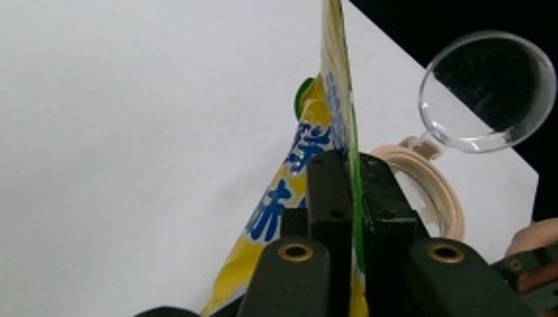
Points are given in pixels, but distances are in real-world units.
<question>How far from point (277, 166) is point (175, 96)?</question>
<answer>97 mm</answer>
<question>Which one is more distant from the lens: point (92, 205) or point (277, 166)?</question>
<answer>point (277, 166)</answer>
<question>Has point (179, 107) got more than 190 mm of space between it and the camera?</question>
<answer>yes</answer>
<question>What's the range from the camera to point (10, 150)?</question>
<answer>259 mm</answer>
<question>Please report the distance between the lens and point (175, 96).</question>
<answer>340 mm</answer>
<question>Which has more distance from the camera: point (84, 183) or point (514, 185)?</question>
<answer>point (514, 185)</answer>
<question>How far is point (84, 183) away from point (514, 185)?</question>
<answer>465 mm</answer>
